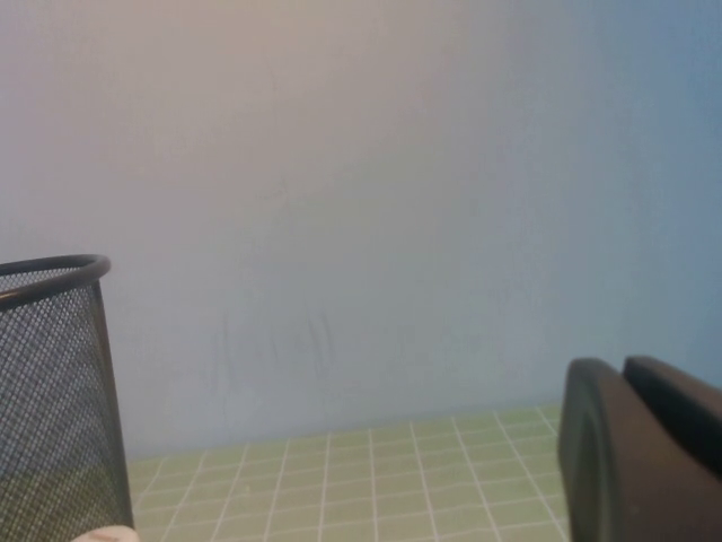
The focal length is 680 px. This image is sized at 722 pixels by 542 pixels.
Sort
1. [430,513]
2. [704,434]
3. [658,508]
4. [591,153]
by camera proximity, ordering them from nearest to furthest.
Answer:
1. [658,508]
2. [704,434]
3. [430,513]
4. [591,153]

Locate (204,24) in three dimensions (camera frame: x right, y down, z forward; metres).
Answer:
(-0.156, -0.265, 0.698)

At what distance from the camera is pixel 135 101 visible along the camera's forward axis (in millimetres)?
718

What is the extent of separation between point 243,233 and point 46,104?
24.1 centimetres

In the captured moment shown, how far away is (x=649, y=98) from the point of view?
704 millimetres

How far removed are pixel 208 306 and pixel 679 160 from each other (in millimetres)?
526

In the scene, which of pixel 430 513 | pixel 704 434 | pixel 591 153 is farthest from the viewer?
pixel 591 153

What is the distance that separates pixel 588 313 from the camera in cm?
75.3

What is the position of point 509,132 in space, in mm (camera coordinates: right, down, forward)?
(156, -159, 713)

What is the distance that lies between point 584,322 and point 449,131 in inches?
10.09

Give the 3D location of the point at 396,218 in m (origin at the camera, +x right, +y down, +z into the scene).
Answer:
(0.041, -0.073, 0.735)

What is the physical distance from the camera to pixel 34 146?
734mm

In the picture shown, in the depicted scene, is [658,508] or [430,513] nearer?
[658,508]

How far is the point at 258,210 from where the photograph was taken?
738mm

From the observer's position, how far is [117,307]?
770 mm

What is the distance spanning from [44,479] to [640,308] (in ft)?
2.016

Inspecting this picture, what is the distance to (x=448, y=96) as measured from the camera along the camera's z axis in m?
0.705

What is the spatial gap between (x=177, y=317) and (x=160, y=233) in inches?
3.80

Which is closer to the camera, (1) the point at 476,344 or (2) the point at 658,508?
(2) the point at 658,508

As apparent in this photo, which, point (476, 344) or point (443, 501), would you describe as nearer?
point (443, 501)

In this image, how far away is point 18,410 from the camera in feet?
1.133

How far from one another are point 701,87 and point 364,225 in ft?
1.211

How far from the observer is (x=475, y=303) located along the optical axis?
75.4 cm
